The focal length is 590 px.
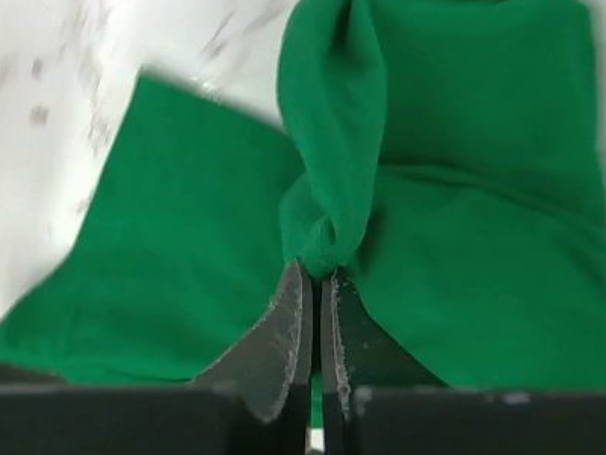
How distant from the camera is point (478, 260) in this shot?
0.29m

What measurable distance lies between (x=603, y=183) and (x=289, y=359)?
0.848 feet

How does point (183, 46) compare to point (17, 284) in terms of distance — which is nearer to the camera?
point (183, 46)

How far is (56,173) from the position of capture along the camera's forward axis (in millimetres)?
330

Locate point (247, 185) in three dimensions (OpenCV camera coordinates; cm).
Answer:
(-2.9, -2.3, 31.3)

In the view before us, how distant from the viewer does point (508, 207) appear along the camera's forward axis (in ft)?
0.97

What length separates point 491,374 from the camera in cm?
28.3

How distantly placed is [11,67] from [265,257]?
17.5 cm

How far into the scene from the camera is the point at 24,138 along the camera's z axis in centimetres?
32.9

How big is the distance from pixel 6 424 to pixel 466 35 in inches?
10.91

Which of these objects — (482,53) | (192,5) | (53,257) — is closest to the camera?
(482,53)

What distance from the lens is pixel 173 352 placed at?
0.31 metres

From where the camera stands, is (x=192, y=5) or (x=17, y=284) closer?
(x=192, y=5)

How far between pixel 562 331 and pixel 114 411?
0.955 ft

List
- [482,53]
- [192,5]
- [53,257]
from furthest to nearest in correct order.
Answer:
[53,257] → [192,5] → [482,53]

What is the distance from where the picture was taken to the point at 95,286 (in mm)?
324

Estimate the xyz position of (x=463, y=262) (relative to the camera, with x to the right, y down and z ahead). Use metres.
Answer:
(0.079, 0.017, 0.290)

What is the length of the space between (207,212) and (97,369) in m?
0.10

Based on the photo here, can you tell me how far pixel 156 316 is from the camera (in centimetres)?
31.5

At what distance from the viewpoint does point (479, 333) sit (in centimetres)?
28.5

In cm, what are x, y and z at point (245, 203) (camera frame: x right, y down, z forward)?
(-3.0, -1.3, 31.3)

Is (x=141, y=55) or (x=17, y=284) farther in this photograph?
(x=17, y=284)

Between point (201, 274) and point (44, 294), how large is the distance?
0.09 metres
